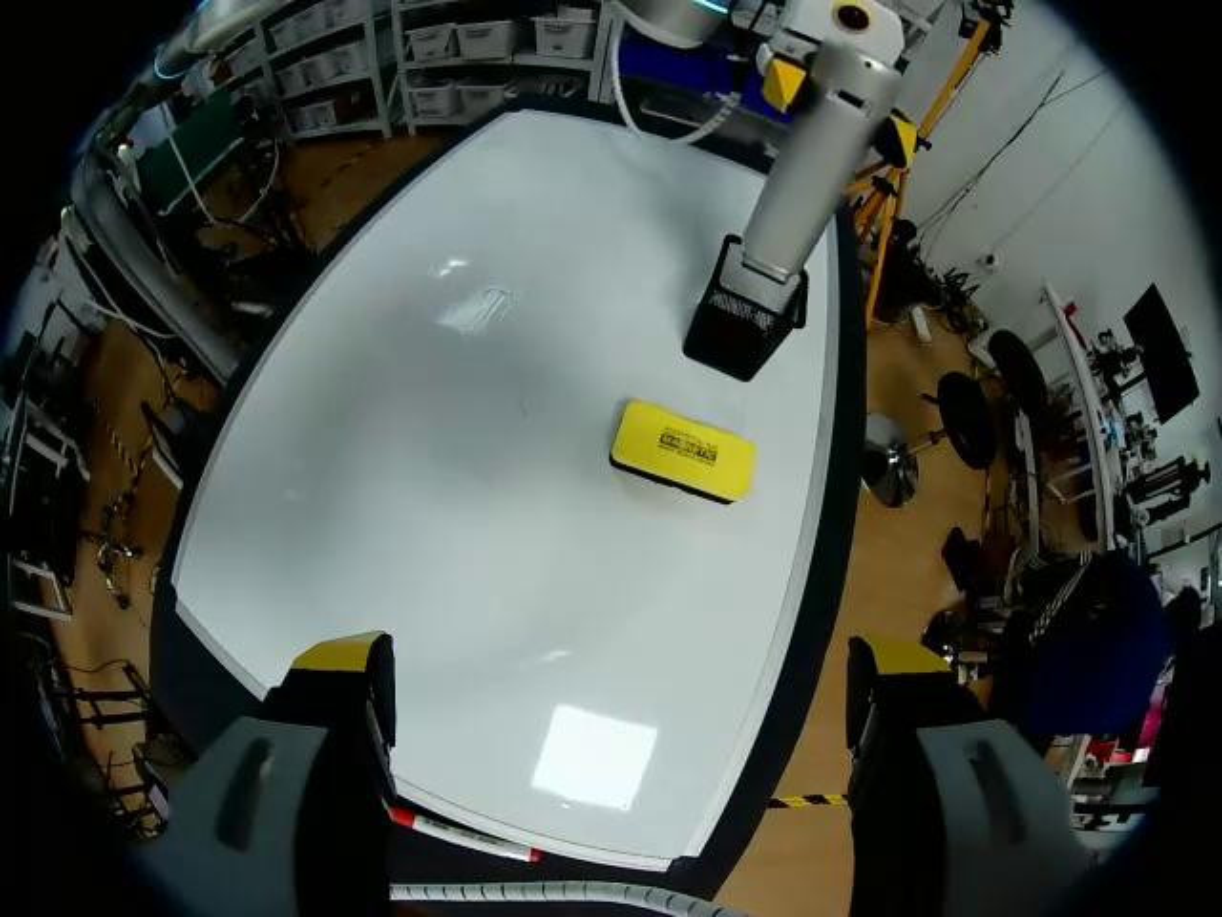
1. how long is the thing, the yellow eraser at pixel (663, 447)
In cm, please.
I make the yellow eraser at pixel (663, 447) about 10.8cm.
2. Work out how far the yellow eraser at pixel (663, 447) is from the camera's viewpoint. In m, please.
Close to 0.299m.
